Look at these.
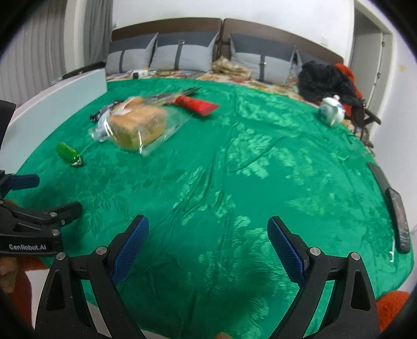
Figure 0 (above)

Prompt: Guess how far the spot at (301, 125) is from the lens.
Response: About 35.6 cm

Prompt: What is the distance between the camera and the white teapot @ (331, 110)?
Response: About 36.3 cm

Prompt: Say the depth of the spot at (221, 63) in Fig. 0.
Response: About 106.6 cm

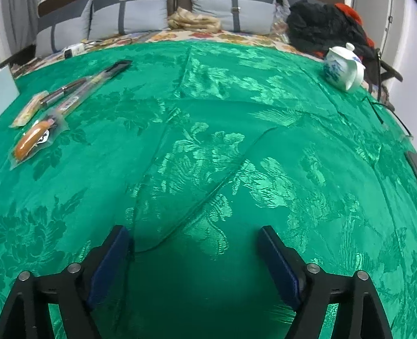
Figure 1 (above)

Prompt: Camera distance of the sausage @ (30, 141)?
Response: About 14.9 cm

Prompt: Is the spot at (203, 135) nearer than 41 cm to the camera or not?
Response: Yes

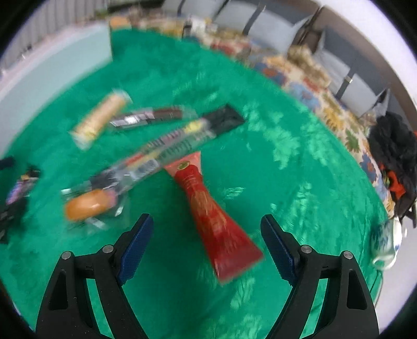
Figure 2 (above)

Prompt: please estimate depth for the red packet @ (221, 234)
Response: About 12.3 cm

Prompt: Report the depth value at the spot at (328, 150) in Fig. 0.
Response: About 27.8 cm

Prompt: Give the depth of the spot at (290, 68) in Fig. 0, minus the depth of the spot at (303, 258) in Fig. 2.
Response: 94.9 cm

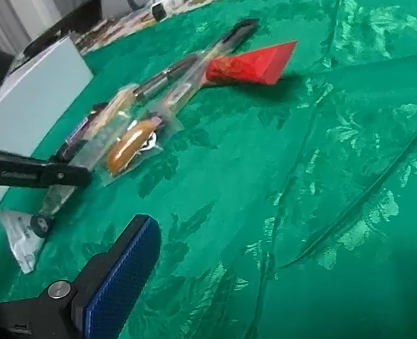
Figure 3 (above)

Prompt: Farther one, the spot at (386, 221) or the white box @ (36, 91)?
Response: The white box @ (36, 91)

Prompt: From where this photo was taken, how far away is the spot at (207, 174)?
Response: About 24.4 cm

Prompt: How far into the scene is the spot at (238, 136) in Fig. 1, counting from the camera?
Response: About 18.0 cm

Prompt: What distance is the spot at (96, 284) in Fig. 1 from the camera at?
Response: About 5.7 cm

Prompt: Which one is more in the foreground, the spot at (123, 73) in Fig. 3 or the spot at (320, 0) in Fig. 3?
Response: The spot at (320, 0) in Fig. 3

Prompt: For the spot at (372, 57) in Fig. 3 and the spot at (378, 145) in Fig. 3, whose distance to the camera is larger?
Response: The spot at (372, 57) in Fig. 3

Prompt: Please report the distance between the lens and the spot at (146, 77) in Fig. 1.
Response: About 26.6 cm

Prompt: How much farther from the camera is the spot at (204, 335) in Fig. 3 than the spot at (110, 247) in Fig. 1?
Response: 7.9 cm

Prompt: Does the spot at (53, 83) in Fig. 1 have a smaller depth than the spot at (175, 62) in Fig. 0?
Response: Yes

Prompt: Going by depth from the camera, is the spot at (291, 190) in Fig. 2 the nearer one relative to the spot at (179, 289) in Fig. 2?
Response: No

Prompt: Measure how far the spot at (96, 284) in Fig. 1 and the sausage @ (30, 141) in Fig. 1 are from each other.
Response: About 20.1 cm

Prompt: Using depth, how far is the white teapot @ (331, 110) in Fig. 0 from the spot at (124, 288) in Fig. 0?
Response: About 60.6 cm

